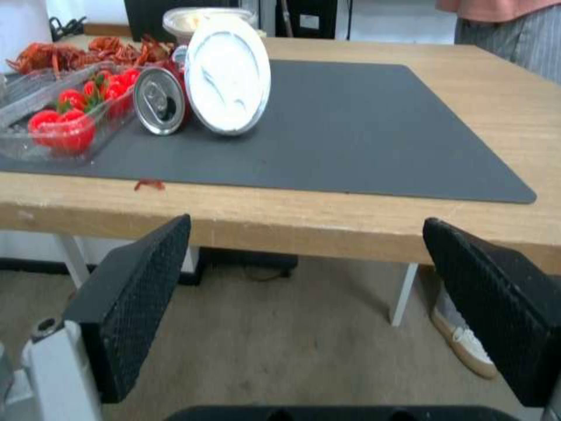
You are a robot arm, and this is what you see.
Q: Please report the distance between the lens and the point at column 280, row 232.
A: Close to 19.8 cm.
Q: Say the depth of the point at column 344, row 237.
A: Roughly 19.4 cm from the viewpoint.
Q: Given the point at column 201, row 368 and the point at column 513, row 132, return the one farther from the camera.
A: The point at column 201, row 368 is the more distant one.
